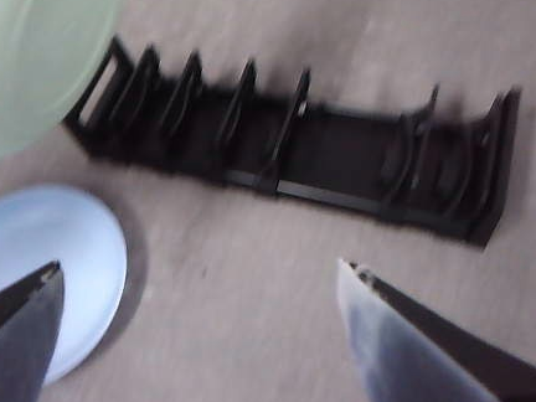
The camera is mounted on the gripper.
**How far away is the black rack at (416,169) from the hand's fingertips? A rough figure will do. Tell me briefly.**
40 centimeters, roughly.

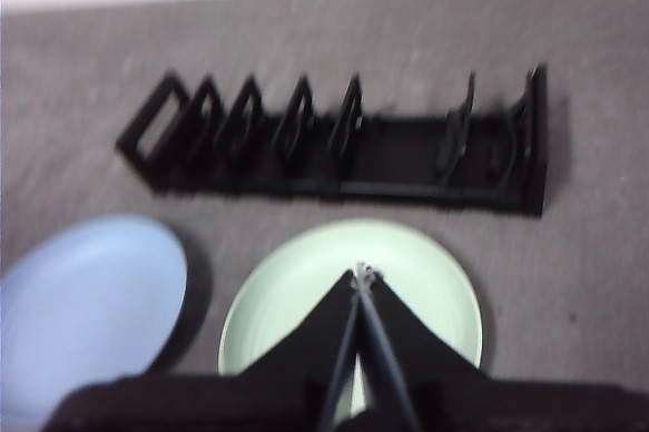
**How far away is the black rack at (461,158) from the hand's fingertips? A rough figure will do. Tell me briefly.**
35 centimeters, roughly.

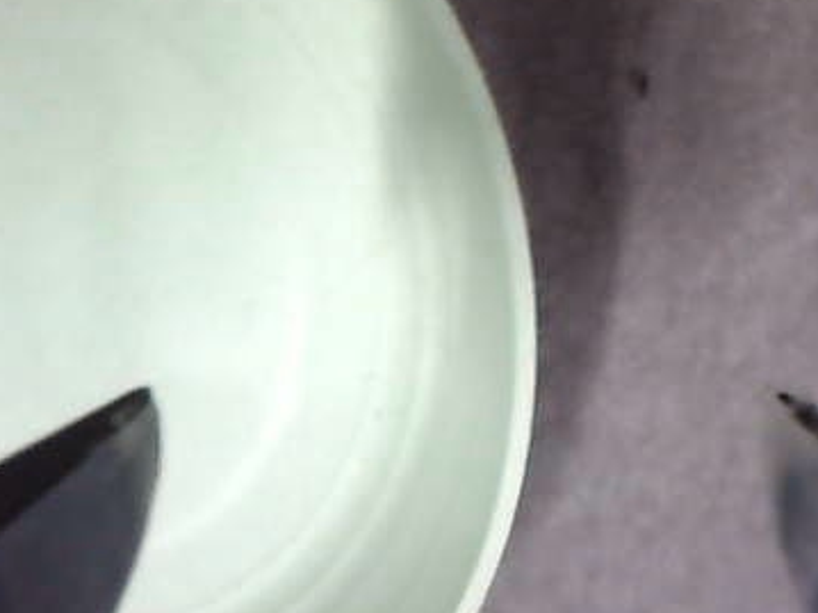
**How far away is the plate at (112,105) from the hand's fingertips? A rough figure will do. Tell me briefly.**
10 centimeters, roughly.

